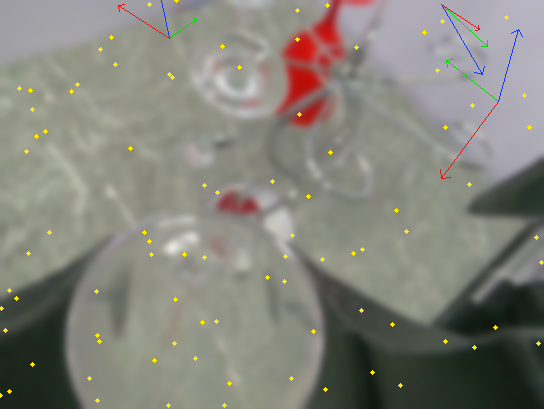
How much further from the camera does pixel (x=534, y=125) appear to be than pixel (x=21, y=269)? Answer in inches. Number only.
11.0
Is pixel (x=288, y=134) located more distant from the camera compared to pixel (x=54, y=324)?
Yes
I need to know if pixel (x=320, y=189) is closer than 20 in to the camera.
No
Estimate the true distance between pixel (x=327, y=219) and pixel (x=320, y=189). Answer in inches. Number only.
2.2
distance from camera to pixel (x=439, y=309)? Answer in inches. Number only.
25.6
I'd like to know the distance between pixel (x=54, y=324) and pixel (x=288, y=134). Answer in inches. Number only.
26.1
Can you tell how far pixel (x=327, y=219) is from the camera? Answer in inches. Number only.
26.0
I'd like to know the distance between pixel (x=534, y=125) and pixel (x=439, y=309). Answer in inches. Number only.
14.5
